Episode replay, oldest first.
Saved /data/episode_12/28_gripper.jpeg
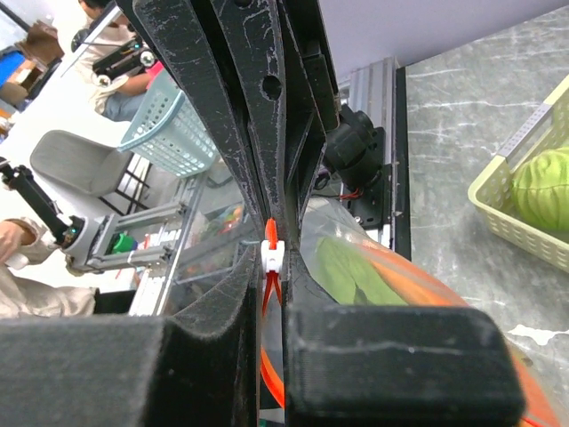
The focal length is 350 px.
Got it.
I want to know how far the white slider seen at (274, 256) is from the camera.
0.13 meters.

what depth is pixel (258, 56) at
0.12 meters.

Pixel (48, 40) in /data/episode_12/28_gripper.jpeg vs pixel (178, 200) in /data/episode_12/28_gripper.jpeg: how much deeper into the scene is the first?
1.75 meters.

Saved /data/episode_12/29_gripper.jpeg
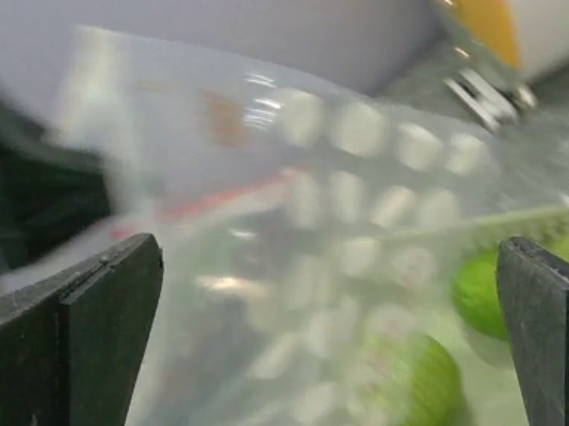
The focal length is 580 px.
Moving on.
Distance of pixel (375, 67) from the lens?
0.82 meters.

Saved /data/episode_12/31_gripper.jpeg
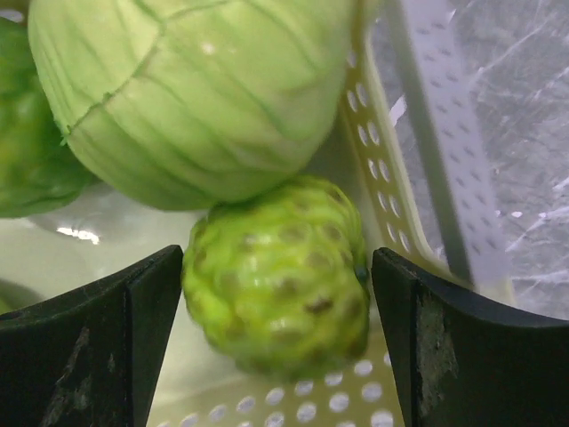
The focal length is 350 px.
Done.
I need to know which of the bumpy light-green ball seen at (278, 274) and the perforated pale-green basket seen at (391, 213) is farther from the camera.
The perforated pale-green basket.

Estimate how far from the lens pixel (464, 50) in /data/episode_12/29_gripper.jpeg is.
0.69 meters.

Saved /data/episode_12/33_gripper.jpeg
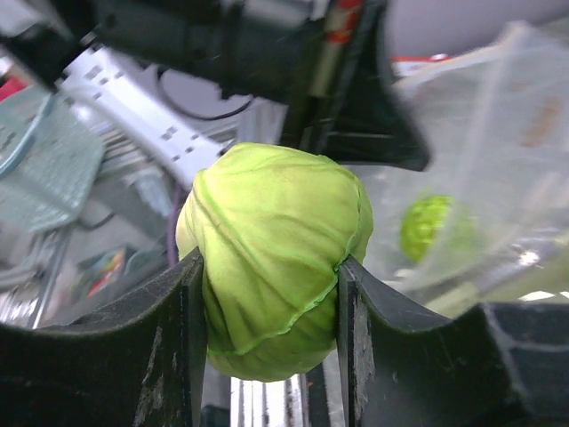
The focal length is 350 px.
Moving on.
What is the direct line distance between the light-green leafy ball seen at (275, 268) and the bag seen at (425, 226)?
0.29 meters.

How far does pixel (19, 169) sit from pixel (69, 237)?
0.18 meters.

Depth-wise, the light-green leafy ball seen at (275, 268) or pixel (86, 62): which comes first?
The light-green leafy ball seen at (275, 268).

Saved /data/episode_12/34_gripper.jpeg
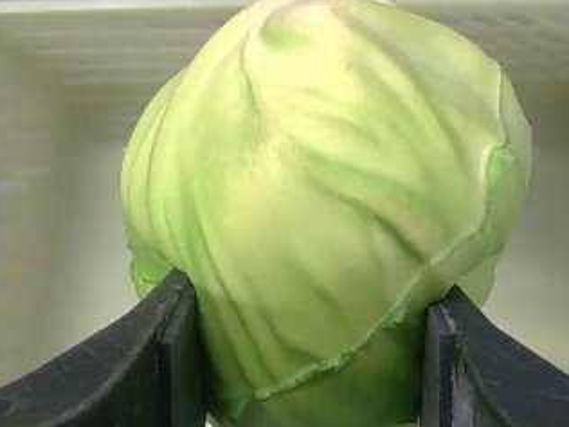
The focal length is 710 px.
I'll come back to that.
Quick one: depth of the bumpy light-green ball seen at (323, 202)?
0.11 meters.

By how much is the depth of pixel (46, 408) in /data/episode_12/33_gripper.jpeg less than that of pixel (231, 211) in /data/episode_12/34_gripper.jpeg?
0.08 meters.

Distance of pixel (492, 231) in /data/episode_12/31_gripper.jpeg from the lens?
0.09 meters.

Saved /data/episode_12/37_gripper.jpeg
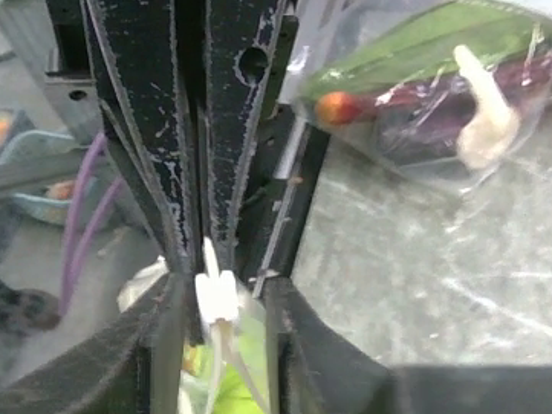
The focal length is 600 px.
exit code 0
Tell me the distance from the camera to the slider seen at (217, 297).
0.16 meters.

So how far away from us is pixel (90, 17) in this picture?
0.14 meters.

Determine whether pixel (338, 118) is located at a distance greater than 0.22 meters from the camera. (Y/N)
Y.

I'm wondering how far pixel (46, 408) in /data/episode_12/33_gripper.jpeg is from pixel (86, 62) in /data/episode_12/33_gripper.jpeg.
0.44 meters.

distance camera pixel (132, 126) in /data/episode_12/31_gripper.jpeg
0.08 meters.

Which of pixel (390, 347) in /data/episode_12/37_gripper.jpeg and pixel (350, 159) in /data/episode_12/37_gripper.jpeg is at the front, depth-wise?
Pixel (390, 347) in /data/episode_12/37_gripper.jpeg.

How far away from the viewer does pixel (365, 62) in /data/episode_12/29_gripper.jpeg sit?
0.80 meters.

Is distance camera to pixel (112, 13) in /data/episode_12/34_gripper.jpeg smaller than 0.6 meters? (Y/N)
Y.

